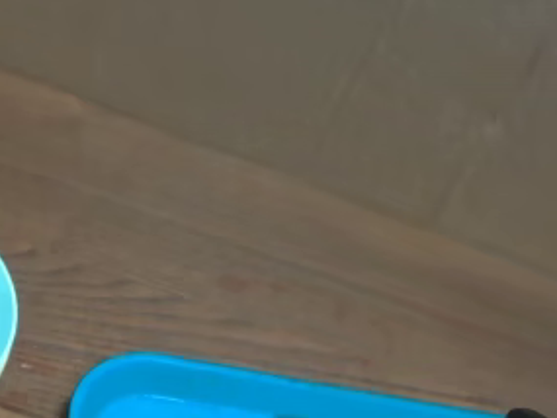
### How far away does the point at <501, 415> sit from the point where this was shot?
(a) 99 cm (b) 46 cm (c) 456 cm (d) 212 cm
(b)

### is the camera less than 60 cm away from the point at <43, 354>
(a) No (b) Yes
(b)

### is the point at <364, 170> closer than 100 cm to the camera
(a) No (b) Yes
(b)

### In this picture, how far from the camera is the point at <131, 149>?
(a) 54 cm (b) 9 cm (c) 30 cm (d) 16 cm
(a)

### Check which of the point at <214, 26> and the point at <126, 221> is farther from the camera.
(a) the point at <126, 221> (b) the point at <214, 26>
(b)

